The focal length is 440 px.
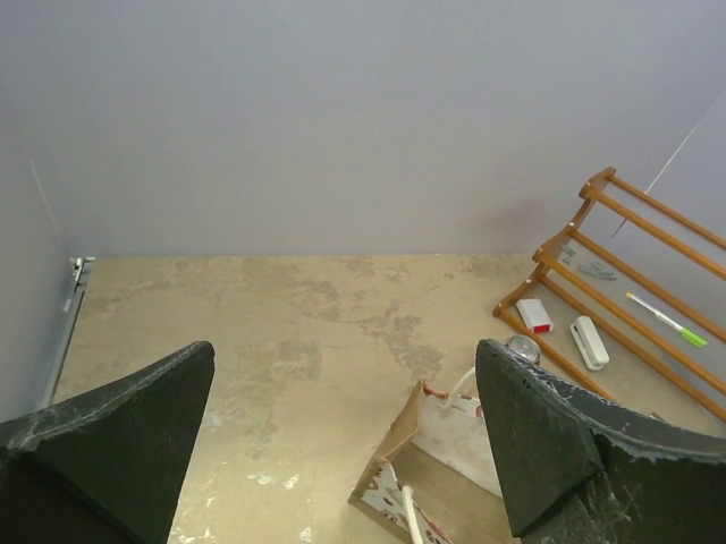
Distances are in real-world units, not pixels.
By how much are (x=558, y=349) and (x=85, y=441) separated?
90.0cm

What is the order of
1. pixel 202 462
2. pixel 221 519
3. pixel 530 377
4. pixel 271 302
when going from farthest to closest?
pixel 271 302
pixel 202 462
pixel 221 519
pixel 530 377

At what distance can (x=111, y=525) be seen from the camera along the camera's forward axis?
87 millimetres

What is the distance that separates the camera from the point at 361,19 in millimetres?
621

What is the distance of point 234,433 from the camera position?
2.102 feet

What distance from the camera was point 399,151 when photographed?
79.7 centimetres

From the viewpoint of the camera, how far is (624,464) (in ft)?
0.217

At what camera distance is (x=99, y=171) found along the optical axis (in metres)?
0.706

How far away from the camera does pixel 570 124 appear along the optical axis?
0.827 m

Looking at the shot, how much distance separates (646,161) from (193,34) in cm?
90.5

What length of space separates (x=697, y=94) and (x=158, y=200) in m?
1.021

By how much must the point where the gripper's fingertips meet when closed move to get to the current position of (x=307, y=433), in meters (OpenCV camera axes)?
(-0.083, 0.212, 0.513)

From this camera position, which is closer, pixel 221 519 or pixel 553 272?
pixel 221 519

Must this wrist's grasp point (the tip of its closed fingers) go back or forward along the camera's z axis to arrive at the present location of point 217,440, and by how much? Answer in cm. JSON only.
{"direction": "forward", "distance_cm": 48.0}

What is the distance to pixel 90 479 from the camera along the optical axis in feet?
0.261

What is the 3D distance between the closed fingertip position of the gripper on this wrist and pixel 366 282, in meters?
0.748

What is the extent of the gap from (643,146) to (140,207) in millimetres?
993

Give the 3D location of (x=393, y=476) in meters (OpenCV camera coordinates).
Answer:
(0.028, 0.226, 0.494)

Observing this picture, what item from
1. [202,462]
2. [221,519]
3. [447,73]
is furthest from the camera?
[447,73]

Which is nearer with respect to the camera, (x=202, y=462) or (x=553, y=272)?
(x=202, y=462)

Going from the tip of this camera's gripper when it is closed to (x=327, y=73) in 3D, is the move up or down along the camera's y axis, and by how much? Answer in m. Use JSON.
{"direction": "up", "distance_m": 0.333}

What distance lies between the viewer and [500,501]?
0.381 feet

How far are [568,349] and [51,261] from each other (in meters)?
0.952

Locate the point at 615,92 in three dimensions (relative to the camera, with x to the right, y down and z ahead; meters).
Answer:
(0.450, -0.335, 0.796)

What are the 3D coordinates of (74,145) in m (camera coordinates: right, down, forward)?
(-0.451, -0.200, 0.667)

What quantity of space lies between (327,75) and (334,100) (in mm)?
42

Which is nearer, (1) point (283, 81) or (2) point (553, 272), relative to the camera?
(1) point (283, 81)
